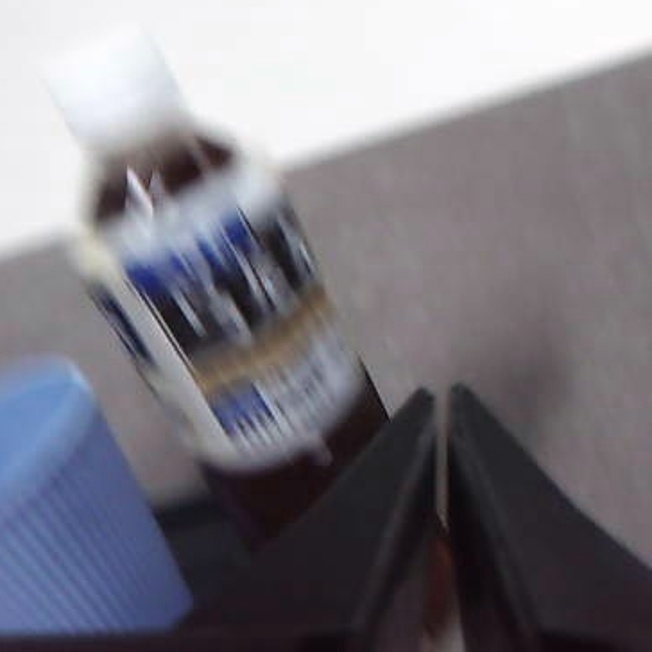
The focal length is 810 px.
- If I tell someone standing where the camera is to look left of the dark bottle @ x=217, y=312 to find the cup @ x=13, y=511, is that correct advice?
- yes
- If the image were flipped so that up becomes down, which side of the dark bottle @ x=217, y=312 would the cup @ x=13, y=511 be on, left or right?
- left
